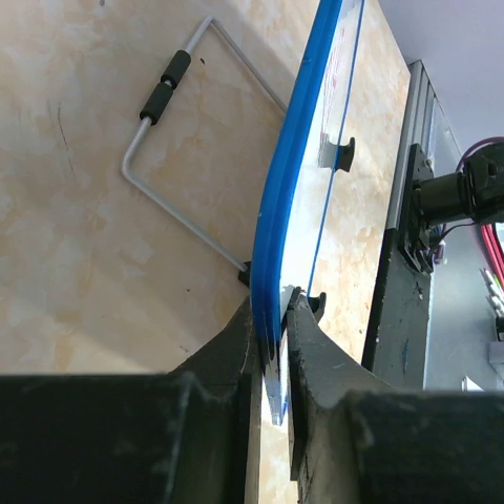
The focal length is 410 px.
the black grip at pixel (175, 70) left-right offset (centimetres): left by 6.1
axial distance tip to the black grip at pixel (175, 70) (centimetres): 16.3
